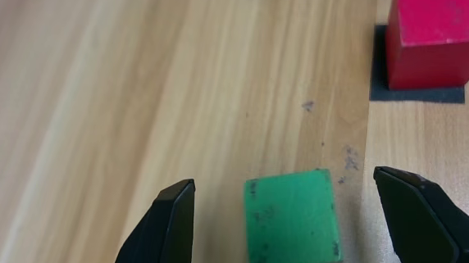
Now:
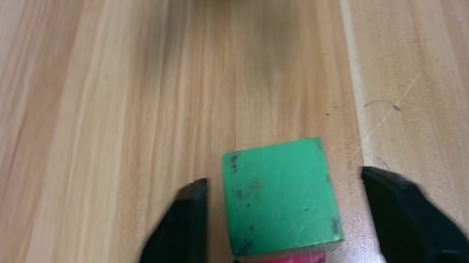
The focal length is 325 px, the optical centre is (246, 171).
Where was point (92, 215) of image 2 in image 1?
[231, 37]
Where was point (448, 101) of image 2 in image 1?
out of view
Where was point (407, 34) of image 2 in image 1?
out of view
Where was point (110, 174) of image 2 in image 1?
[250, 5]
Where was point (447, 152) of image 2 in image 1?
out of view
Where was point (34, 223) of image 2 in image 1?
[178, 43]
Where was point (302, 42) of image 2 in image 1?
out of view
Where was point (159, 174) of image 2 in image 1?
[299, 5]
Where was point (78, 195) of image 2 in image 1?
[219, 22]
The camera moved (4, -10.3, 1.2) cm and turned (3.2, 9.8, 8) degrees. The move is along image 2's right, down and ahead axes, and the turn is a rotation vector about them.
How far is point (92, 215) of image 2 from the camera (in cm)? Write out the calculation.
Same point in image 1: (231, 37)
Lens distortion: small
Without the rotation = (231, 37) rotated by (-3.2, -9.8, -8) degrees = (158, 62)
Disparity in y = 62 - 215 = -153 px
Pixels from centre = 62 - 171 = -109 px
Depth = (focal length * move down - pixels from centre * move ahead) / disparity = (325 * (-10.3) - (-109) * 1.2) / (-153) = (-3347.5 - (-130.8)) / (-153) = -3216.7 / (-153) = 21.0 cm
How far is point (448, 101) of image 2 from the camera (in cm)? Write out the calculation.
Same point in image 1: out of view, so can't triangulate
Depth by eye ≈ 20.3 cm
